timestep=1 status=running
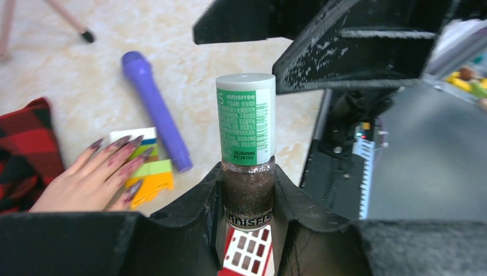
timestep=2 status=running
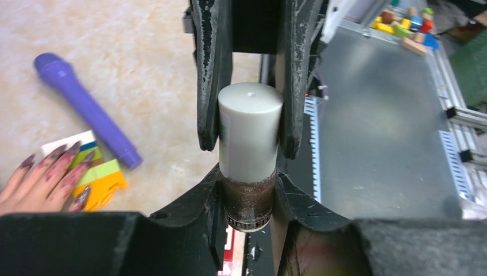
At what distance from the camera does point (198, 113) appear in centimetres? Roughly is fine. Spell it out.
nine centimetres

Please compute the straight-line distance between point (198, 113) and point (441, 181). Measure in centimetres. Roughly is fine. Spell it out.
sixty-six centimetres

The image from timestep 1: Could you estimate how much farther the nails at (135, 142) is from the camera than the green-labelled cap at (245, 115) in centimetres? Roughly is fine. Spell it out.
twenty-seven centimetres

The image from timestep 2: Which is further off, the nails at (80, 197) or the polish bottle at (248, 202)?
the nails

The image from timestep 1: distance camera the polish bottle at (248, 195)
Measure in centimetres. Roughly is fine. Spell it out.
eleven centimetres

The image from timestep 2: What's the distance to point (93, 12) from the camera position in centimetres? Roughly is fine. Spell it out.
fifty centimetres

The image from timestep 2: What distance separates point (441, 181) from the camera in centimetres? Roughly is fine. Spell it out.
fifty-five centimetres

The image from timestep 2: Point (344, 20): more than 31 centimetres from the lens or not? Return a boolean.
true

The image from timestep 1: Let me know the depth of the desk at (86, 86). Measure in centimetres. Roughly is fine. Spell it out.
forty-three centimetres

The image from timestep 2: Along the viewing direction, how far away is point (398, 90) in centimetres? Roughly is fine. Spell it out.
sixty-five centimetres

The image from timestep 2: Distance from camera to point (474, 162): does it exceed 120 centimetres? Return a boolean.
false

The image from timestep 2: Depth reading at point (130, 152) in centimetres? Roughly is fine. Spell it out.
thirty-eight centimetres

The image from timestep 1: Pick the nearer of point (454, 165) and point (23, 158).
point (23, 158)

